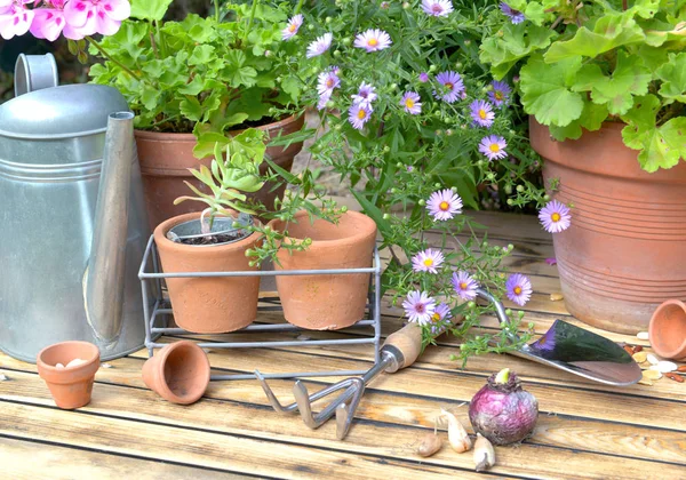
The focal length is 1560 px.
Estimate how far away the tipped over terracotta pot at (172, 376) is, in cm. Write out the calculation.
Endpoints: (141, 372), (210, 372)
Actual span ≈ 6.2 cm
Apparent span = 210 - 141 = 69 px
Distance from the camera = focal length × actual span / apparent span = 1560 × 6.2 / 69 = 140.2 cm
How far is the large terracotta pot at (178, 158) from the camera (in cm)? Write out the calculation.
Endpoints: (138, 161), (302, 145)
Actual span ≈ 16.1 cm
Apparent span = √((302 - 138)² + (161 - 145)²) = 165 px
Distance from the camera = focal length × actual span / apparent span = 1560 × 16.1 / 165 = 152.2 cm
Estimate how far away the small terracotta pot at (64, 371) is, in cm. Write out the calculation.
Endpoints: (68, 341), (68, 409)
Actual span ≈ 6.0 cm
Apparent span = 409 - 341 = 68 px
Distance from the camera = focal length × actual span / apparent span = 1560 × 6.0 / 68 = 137.6 cm
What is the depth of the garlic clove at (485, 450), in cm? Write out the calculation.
Endpoints: (479, 433), (478, 471)
Actual span ≈ 3.2 cm
Apparent span = √((479 - 478)² + (471 - 433)²) = 38 px
Distance from the camera = focal length × actual span / apparent span = 1560 × 3.2 / 38 = 131.4 cm
